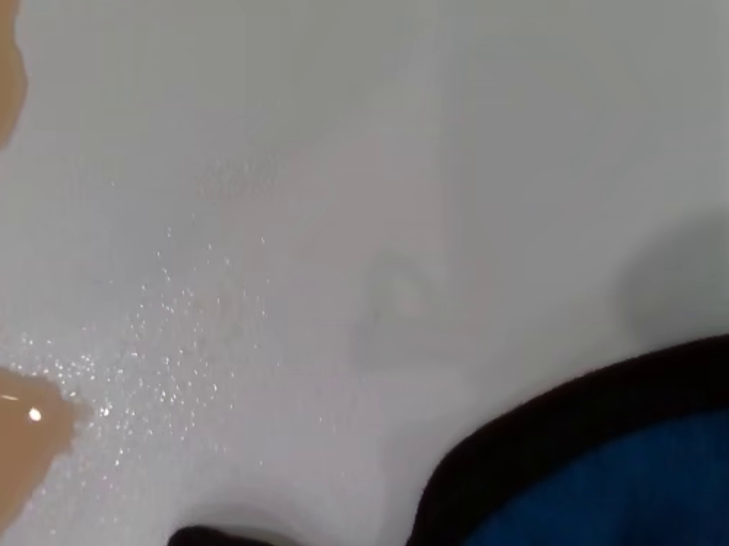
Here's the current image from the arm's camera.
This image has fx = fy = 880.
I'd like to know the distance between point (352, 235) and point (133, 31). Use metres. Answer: 0.068
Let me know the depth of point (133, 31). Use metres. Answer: 0.206
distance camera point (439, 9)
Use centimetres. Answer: 20.1
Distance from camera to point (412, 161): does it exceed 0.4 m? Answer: no
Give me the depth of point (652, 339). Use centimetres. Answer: 21.4
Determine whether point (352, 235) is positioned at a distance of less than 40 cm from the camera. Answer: yes
